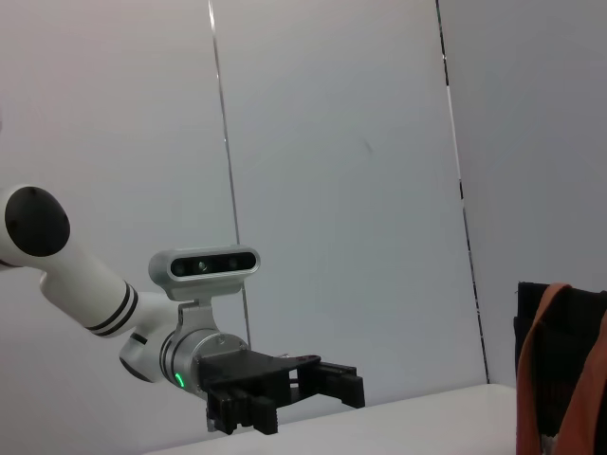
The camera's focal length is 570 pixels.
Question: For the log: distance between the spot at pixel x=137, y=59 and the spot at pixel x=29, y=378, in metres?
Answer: 0.491

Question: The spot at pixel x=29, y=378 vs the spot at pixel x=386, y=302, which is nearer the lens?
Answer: spot at pixel x=29, y=378

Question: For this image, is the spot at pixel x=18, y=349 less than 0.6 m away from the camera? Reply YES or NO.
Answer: NO.

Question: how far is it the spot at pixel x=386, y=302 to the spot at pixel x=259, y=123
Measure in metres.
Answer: 0.361

